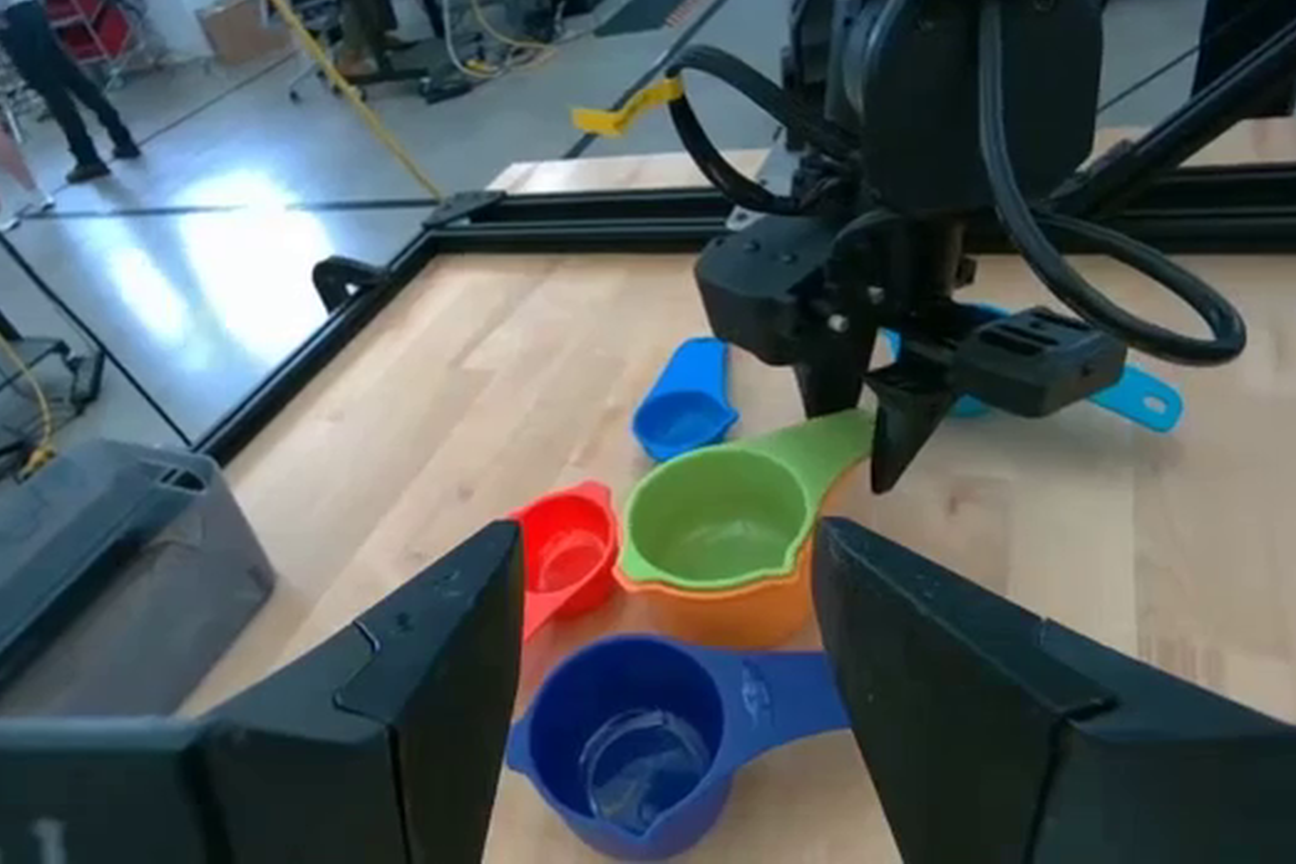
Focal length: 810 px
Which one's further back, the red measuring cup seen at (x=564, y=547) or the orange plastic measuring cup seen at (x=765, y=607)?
red measuring cup
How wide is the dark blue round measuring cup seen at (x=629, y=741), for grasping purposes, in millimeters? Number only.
96
